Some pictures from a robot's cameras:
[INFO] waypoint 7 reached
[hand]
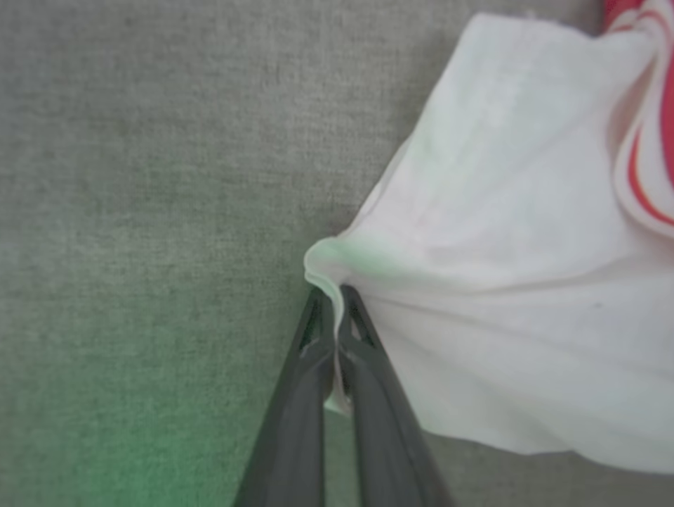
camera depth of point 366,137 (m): 0.09
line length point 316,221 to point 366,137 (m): 0.03
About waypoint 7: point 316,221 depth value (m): 0.09
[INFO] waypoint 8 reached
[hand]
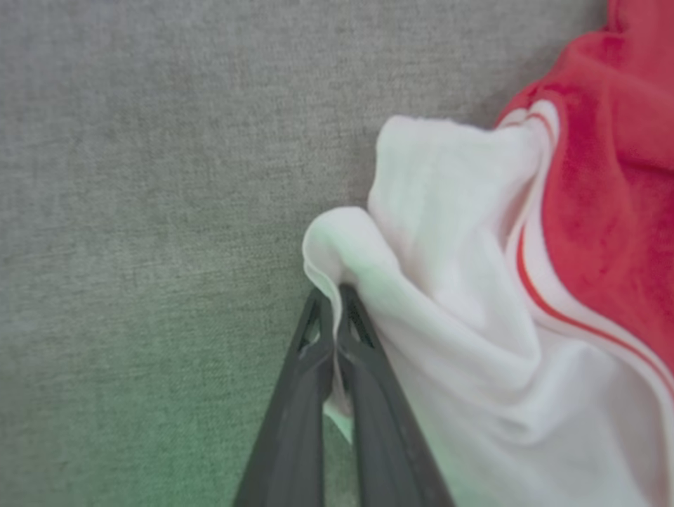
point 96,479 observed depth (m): 0.10
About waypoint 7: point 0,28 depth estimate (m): 0.07
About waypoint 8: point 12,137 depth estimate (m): 0.10
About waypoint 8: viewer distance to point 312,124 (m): 0.12
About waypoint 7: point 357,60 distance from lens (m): 0.09
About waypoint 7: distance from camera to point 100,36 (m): 0.08
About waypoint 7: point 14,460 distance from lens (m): 0.08
